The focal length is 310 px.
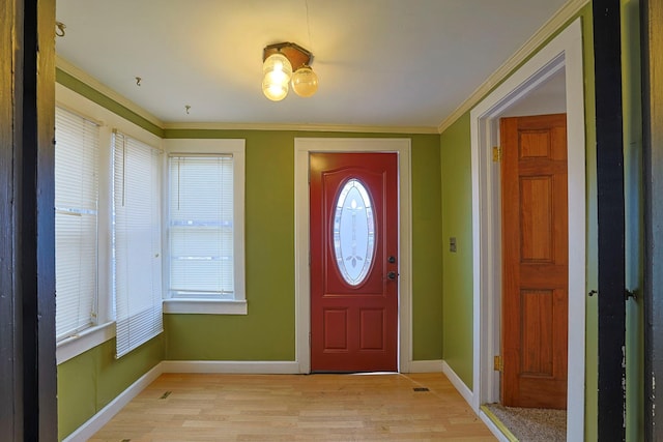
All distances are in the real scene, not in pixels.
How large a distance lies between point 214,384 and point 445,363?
2.07m

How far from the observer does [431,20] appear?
4.71 ft

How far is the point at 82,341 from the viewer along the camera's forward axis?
1.92 meters

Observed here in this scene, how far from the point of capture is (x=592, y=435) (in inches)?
51.0

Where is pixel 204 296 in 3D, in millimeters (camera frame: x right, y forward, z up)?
(-1185, 2893, -706)

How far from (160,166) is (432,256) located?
2655 mm

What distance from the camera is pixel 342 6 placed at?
1.35 metres

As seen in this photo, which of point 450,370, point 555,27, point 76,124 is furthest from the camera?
point 450,370

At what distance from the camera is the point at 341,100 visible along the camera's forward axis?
7.69 ft

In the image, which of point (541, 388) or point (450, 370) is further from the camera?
point (450, 370)

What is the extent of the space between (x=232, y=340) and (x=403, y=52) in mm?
2702

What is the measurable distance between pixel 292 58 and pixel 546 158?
180 centimetres

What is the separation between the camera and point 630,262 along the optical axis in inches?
37.3

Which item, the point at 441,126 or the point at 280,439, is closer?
the point at 280,439

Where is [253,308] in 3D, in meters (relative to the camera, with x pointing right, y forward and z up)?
(-0.73, 2.90, -0.82)

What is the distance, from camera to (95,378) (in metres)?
2.06

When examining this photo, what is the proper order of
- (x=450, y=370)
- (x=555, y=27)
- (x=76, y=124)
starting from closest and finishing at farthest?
(x=555, y=27) < (x=76, y=124) < (x=450, y=370)

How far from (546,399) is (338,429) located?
146 centimetres

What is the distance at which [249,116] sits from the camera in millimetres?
2699

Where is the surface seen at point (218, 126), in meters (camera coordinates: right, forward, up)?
(-1.05, 2.87, 0.87)

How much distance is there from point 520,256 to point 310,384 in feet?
6.48

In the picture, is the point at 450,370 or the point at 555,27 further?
the point at 450,370

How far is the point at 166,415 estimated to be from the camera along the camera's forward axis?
7.32 ft
